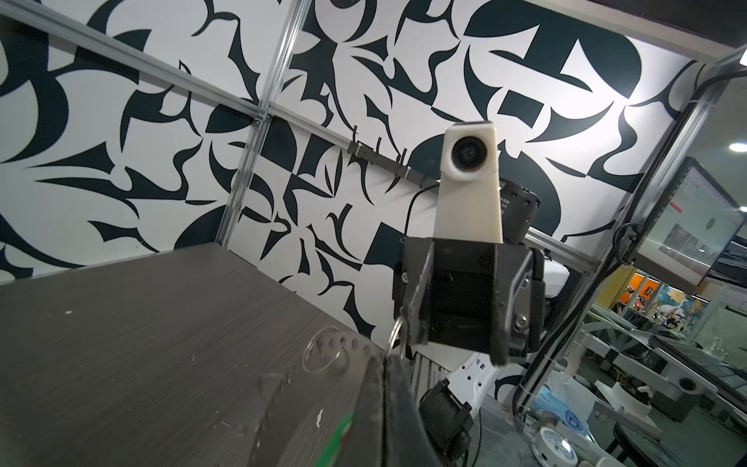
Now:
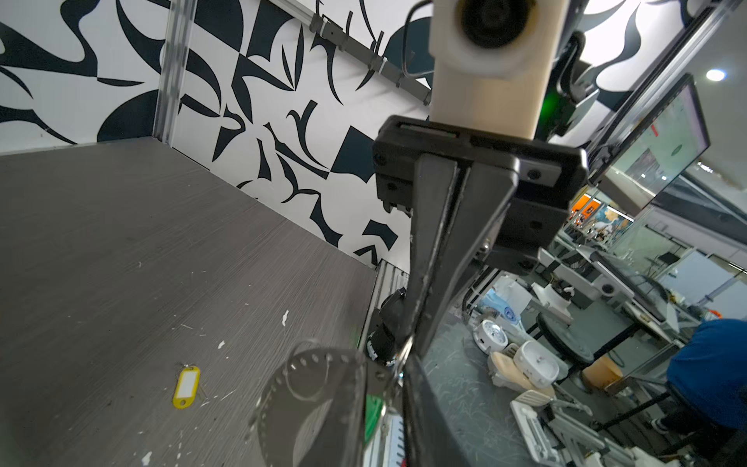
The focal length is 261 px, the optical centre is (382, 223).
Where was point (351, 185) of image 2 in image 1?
[382, 275]
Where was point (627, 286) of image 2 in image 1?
[704, 378]
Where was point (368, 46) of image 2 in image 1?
[394, 159]
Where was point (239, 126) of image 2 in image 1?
[286, 229]
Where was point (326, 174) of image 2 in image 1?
[359, 266]
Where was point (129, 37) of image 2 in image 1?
[213, 170]
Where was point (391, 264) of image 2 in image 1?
[427, 358]
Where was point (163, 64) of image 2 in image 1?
[233, 185]
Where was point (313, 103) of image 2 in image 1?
[349, 206]
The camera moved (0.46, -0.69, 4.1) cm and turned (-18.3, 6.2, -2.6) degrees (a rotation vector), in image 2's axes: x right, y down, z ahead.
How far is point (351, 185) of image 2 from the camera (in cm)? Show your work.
Match in image 1: (382, 275)
Lens distortion: small
With the camera's turn undone = (382, 275) rotated by (18.3, -6.2, 2.6) degrees = (353, 190)
Shift in y = 190 - 185 = 5 px, too small to triangulate
Estimated depth ~ 75.0 cm
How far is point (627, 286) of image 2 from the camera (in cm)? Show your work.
Match in image 1: (704, 378)
Lens distortion: small, but non-square pixels can throw off triangulation
Estimated depth ~ 49.3 cm
